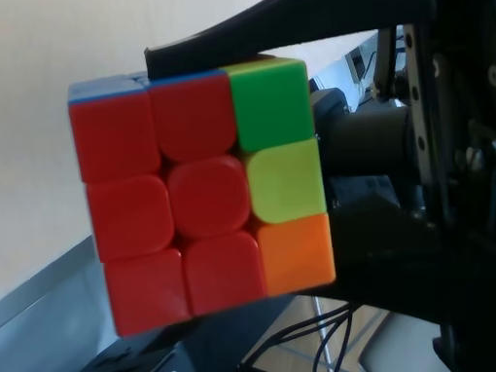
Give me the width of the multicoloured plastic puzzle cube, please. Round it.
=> Around 5 cm, I'd say.
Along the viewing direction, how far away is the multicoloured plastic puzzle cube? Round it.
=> The camera is 14 cm from the multicoloured plastic puzzle cube.
